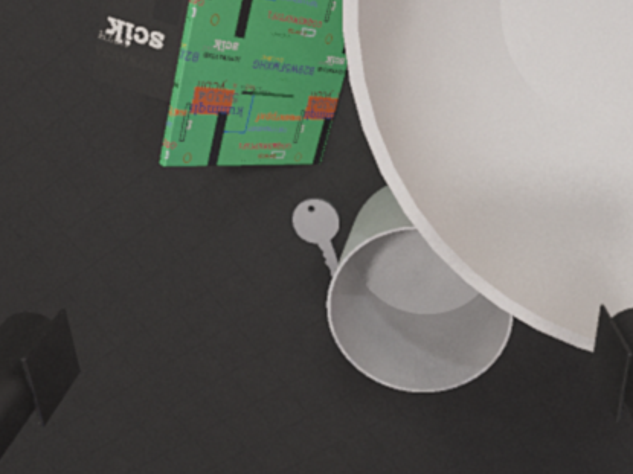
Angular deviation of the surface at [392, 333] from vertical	0°
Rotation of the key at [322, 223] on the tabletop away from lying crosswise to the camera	53°
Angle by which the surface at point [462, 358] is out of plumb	0°
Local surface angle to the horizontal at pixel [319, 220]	1°
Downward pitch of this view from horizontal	65°
